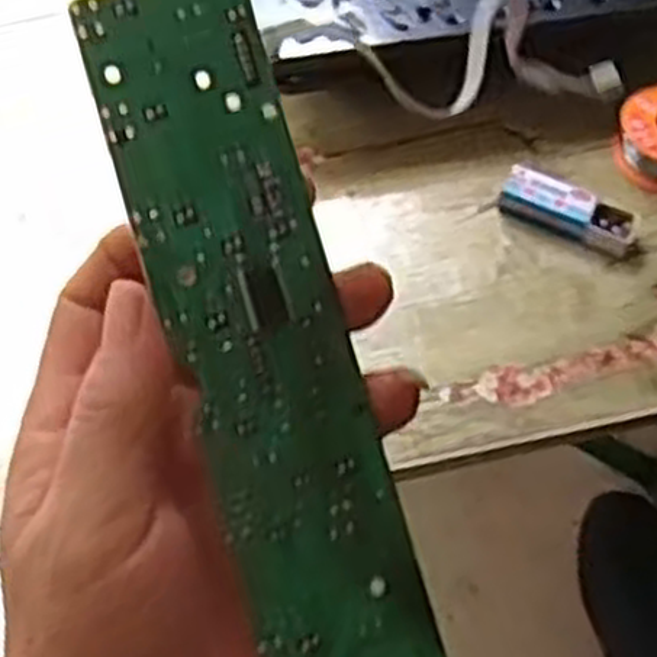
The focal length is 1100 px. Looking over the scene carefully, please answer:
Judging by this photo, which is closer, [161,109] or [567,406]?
[161,109]

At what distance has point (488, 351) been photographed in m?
0.57

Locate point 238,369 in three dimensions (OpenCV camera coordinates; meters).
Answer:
(-0.023, 0.010, 0.285)

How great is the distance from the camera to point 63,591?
0.26 meters

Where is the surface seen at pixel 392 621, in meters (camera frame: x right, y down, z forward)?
(0.016, 0.074, 0.296)

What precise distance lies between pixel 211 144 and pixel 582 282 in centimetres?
33.9

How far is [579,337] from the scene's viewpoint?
22.39 inches

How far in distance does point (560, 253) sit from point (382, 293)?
1.055ft

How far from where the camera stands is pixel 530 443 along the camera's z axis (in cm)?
55.2

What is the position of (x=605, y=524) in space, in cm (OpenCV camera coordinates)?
(23.8, 16.5, 98.8)

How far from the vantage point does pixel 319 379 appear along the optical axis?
0.29 meters

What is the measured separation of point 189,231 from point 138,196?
1.6cm

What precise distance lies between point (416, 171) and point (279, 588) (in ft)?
1.24

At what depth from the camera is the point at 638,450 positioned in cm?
102.4

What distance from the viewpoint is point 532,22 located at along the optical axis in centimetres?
61.6

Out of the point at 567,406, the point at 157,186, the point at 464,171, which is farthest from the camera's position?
the point at 464,171

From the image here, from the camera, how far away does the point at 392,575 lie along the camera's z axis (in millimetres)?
296

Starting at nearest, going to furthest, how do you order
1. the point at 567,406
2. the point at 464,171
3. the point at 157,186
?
the point at 157,186 < the point at 567,406 < the point at 464,171

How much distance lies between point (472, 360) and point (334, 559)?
0.29 metres

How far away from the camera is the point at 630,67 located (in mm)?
621

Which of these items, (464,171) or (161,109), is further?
(464,171)

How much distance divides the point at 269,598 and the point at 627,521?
0.74 metres

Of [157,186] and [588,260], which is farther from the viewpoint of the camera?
[588,260]
